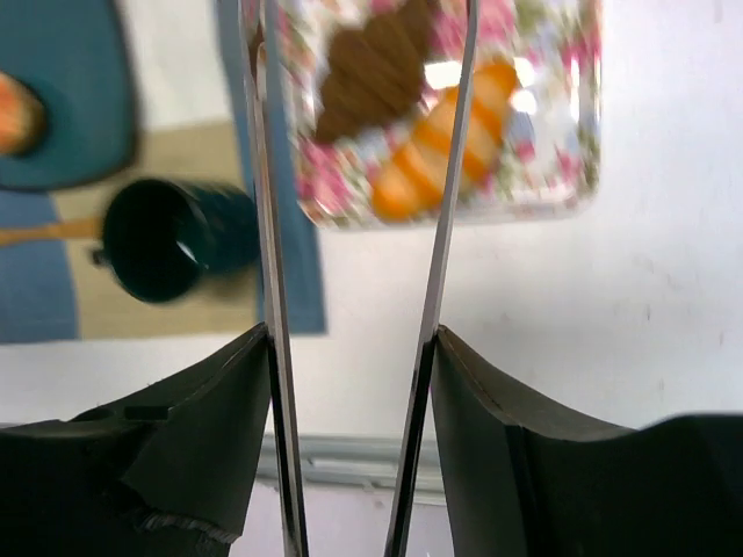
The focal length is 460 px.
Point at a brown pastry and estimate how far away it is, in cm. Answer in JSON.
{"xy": [373, 86], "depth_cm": 29.1}
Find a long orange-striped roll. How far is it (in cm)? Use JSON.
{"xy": [409, 185], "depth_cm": 30.4}
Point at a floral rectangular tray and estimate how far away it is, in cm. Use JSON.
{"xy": [546, 173], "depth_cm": 31.7}
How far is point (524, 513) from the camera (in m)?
0.061
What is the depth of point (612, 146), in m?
0.306
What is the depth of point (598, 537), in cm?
4.7
